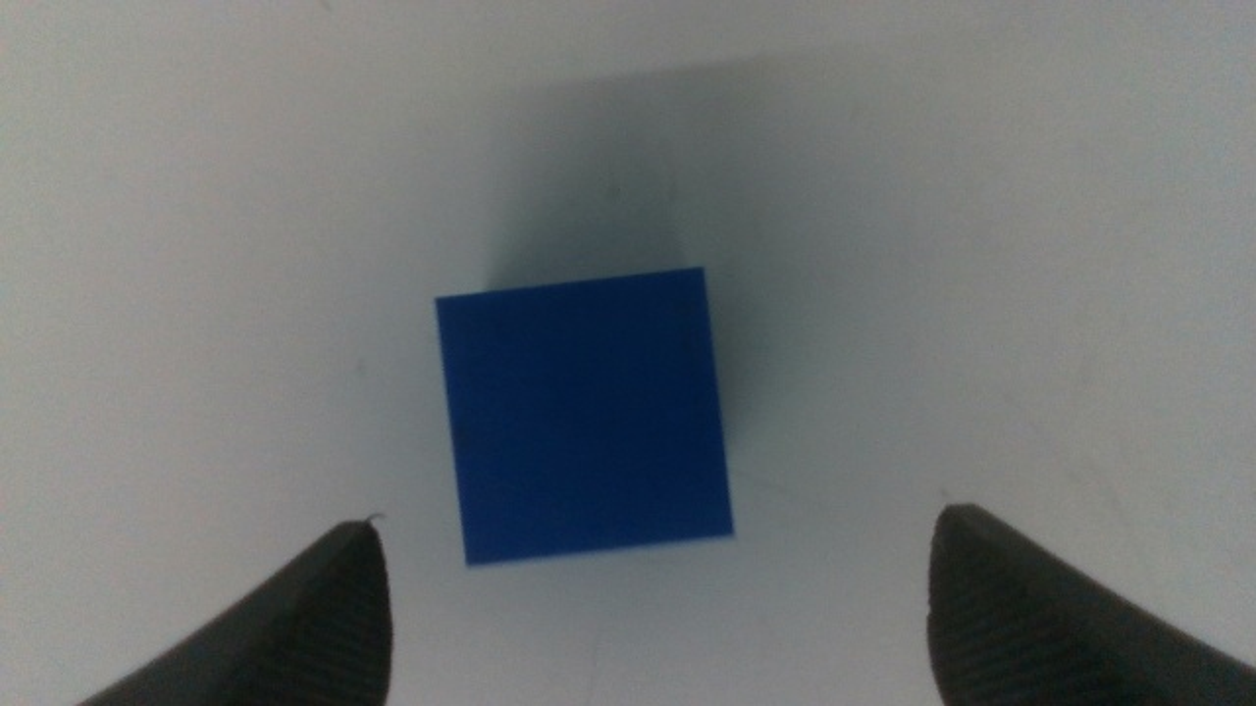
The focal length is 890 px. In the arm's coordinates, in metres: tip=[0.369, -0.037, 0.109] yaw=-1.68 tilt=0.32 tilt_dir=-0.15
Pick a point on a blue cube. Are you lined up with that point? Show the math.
Blue cube: pixel (581, 355)
Spot straight below the gripper: (654, 496)
Error right in the picture ~ -0.012 m
Error up in the picture ~ 0.027 m
Picture right, in the arm's axes = (cos(yaw), sin(yaw)) = (cos(-1.68), sin(-1.68)) = (-0.109, -0.994)
Picture up, in the arm's axes = (-sin(yaw), cos(yaw)) = (0.994, -0.109)
Move = error right * picture right + error up * picture up = -0.012 * (-0.109, -0.994) + 0.027 * (0.994, -0.109) = (0.028, 0.009) m
Goal = tip + move = (0.369, -0.037) + (0.028, 0.009) = (0.397, -0.028) m
Length of the move = sqrt(0.028**2 + 0.009**2) = 0.029 m
Lined up (within 0.02 m)? 0.029 >= 0.02, so no
